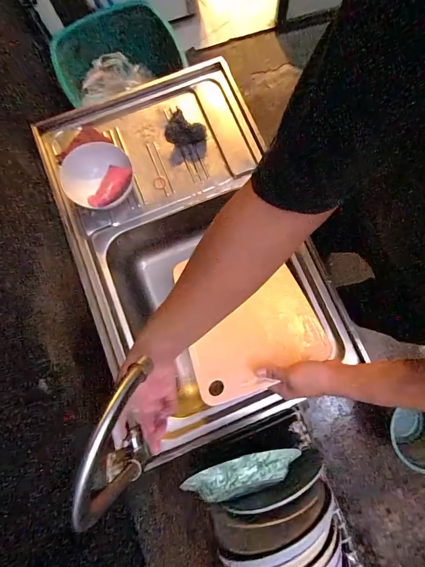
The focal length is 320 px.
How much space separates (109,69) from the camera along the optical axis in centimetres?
110.7

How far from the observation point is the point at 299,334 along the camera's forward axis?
1.894 feet

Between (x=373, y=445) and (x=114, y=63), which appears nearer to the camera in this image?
(x=114, y=63)

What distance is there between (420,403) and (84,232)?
68.8cm

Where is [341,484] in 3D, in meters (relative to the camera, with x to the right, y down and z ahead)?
(0.526, 0.812, 1.317)

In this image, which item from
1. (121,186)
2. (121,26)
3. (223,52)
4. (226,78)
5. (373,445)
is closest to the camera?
(121,186)

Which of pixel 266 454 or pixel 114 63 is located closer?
pixel 266 454

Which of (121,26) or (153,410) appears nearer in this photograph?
(153,410)

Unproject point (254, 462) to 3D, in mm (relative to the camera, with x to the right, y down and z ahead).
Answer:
(67, 282, 522)

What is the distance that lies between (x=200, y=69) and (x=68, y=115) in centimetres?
32.9

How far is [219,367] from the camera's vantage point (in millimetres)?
575

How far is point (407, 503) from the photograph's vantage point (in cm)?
134.9

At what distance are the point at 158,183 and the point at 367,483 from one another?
1.450m

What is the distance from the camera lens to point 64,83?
1.076 meters

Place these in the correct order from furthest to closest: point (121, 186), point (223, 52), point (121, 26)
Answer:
point (223, 52)
point (121, 26)
point (121, 186)

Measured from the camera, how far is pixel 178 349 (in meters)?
0.414

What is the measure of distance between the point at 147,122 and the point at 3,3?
2.423 feet

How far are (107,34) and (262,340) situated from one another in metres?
1.197

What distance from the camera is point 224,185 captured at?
728 millimetres

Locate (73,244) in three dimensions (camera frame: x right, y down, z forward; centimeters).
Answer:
(-31.1, -8.9, 73.7)

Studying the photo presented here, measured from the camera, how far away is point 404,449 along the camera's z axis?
119.4 centimetres

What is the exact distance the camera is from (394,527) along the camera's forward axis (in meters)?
1.314

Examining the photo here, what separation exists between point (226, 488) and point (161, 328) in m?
0.312
